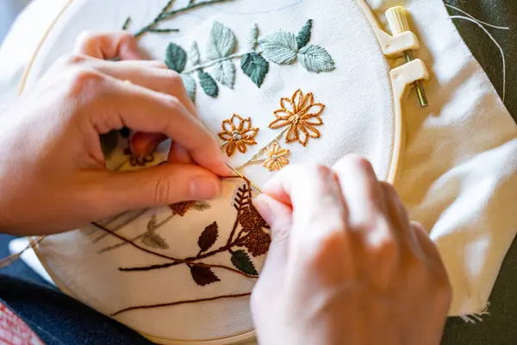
Ignore everything else; how wide is the metal screw at (417, 83)?
Answer: 0.004 m
What's the camera depth reading for the metal screw at (417, 83)?
A: 0.174 m
B: 0.376 m
C: 0.813 m
Answer: B
